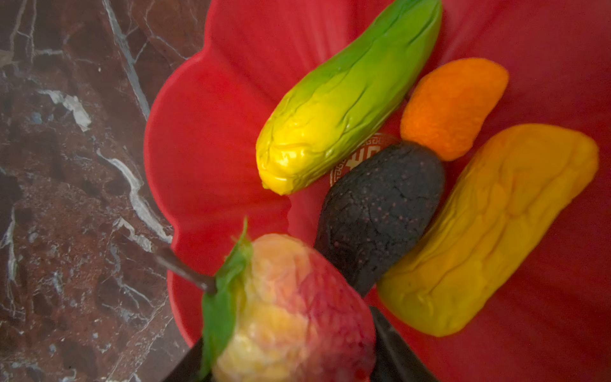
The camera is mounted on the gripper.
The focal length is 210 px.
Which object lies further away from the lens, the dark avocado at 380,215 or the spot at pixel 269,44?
the spot at pixel 269,44
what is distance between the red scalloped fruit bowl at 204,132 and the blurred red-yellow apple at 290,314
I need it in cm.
10.4 cm
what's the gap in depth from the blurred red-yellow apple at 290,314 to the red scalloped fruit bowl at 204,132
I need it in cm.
6.5 cm
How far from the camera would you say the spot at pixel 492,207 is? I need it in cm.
10.3 cm
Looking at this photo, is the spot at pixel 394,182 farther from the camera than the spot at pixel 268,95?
no
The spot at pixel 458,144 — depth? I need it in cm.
11.1 cm
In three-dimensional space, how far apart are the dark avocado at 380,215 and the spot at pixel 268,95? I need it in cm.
9.5 cm
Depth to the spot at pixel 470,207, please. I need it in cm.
10.8 cm
